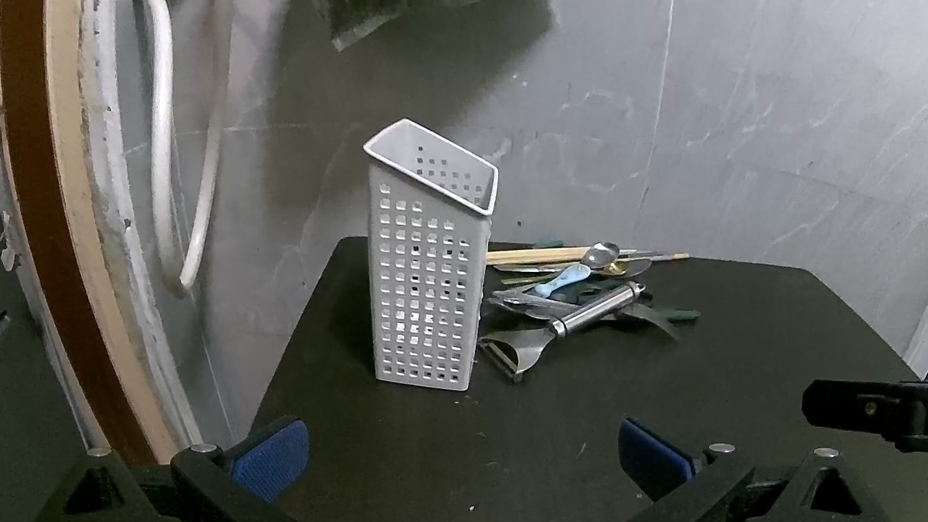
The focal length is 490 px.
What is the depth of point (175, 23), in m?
0.418
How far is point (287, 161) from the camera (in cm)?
51.7
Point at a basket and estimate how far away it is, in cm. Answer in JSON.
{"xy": [433, 193], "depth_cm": 26.6}
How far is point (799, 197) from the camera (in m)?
0.548
